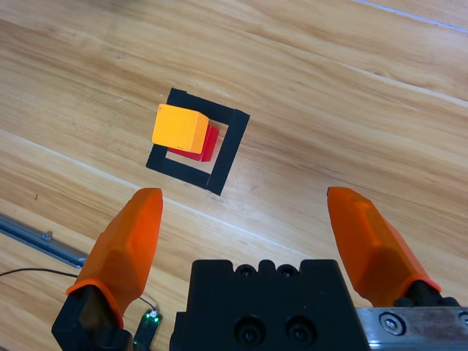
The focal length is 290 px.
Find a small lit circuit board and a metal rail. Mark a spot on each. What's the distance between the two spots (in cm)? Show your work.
Small lit circuit board: at (148, 323), depth ≈ 36.5 cm
Metal rail: at (36, 242), depth ≈ 37.9 cm
Offset across the image ≈ 18.3 cm
Depth offset = 37.9 - 36.5 = 1.4 cm
Straight-line distance = √(offset across the image² + depth offset²) = √(18.3² + 1.4²) = 18.4 cm
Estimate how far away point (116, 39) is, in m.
0.355
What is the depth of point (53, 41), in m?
0.369
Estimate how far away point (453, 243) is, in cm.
31.2
